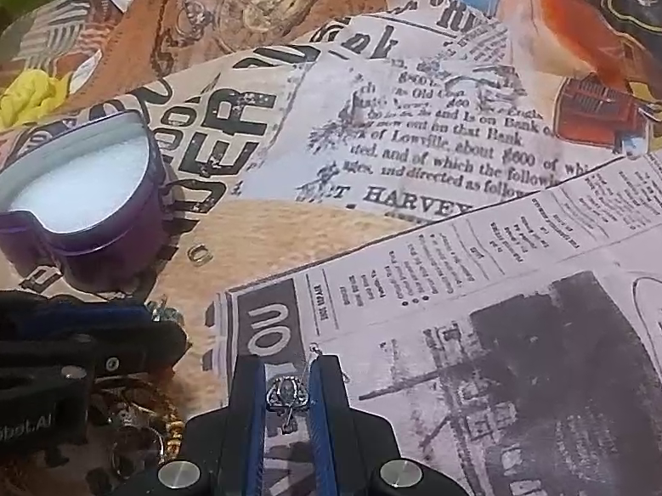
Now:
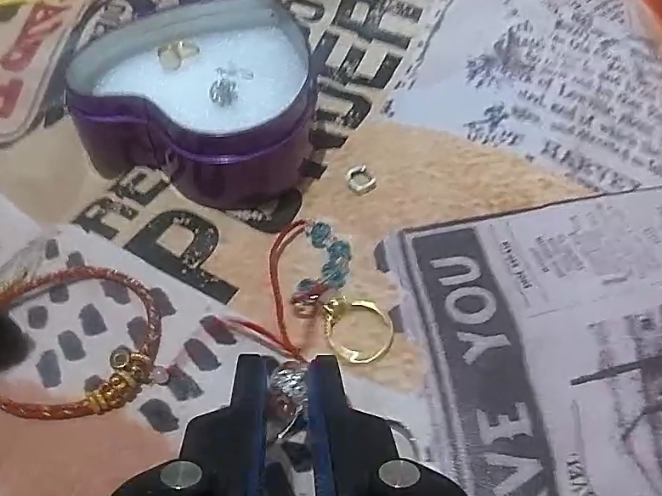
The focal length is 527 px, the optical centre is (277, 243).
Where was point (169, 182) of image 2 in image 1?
[60, 274]
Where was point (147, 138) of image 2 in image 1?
[39, 242]
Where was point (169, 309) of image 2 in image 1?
hidden
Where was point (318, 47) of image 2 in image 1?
[188, 147]
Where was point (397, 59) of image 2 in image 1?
[254, 144]
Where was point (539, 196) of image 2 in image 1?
[356, 239]
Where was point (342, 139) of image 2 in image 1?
[194, 223]
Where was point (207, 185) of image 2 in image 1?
[80, 274]
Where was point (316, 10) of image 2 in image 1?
[190, 115]
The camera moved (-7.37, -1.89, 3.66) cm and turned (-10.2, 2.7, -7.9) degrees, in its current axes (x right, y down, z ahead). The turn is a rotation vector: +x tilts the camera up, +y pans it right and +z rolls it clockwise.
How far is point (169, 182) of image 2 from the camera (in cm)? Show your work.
Match in image 1: (60, 274)
Lens distortion: too large to triangulate
Depth: about 19.5 cm
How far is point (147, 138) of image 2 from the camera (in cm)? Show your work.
Match in image 1: (39, 242)
Lens distortion: too large to triangulate
Depth: about 18.6 cm
